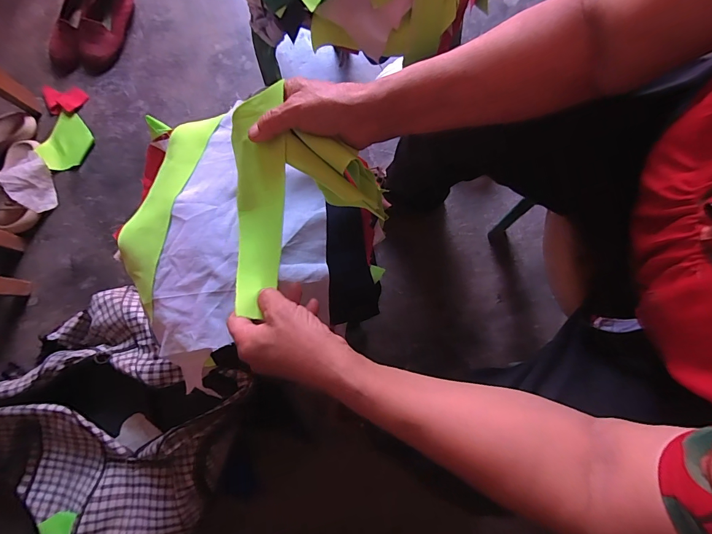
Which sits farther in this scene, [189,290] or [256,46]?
[256,46]

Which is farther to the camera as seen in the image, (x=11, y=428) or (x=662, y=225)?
(x=11, y=428)

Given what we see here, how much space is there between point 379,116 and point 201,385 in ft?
1.262

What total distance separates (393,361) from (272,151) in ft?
1.633

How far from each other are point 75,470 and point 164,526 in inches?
7.80

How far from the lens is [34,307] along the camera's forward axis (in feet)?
2.537

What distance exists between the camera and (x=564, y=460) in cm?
23.3

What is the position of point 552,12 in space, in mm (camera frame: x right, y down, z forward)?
(161, -209, 297)

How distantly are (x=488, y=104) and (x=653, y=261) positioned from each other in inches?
7.33

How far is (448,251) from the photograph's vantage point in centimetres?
76.8

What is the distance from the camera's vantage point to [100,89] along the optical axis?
88.2cm

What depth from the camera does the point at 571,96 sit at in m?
0.319

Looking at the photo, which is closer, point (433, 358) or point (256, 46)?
point (256, 46)

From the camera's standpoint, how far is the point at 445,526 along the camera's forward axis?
62.4 cm

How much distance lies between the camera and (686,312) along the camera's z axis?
24.4 centimetres

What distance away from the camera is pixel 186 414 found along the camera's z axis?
0.751 meters

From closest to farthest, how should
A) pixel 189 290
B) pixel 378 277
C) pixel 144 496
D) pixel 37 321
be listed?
pixel 189 290, pixel 378 277, pixel 144 496, pixel 37 321

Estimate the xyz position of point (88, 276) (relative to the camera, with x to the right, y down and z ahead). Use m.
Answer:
(-0.580, 0.021, 0.785)

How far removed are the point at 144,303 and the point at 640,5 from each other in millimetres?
562

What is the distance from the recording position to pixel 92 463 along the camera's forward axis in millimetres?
656

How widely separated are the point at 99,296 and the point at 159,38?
2.153 ft

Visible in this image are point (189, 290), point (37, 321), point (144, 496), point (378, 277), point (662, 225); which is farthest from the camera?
point (37, 321)

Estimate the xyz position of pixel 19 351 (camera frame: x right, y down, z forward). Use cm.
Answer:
(-69.5, 17.4, 74.8)
